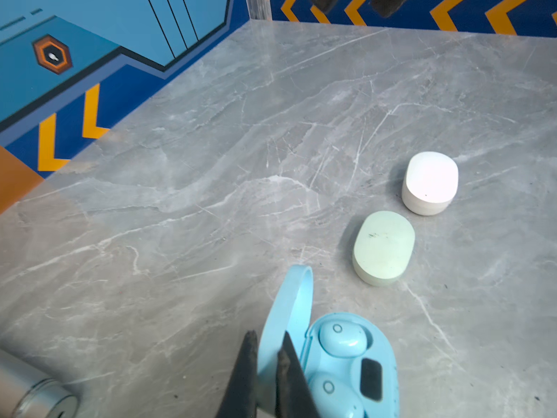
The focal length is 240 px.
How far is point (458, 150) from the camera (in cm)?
25.6
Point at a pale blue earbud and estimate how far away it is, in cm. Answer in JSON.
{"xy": [343, 336], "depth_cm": 10.9}
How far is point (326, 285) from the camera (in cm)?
20.6
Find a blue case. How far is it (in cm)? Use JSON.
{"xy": [293, 303], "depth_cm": 9.8}
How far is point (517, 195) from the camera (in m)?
0.218
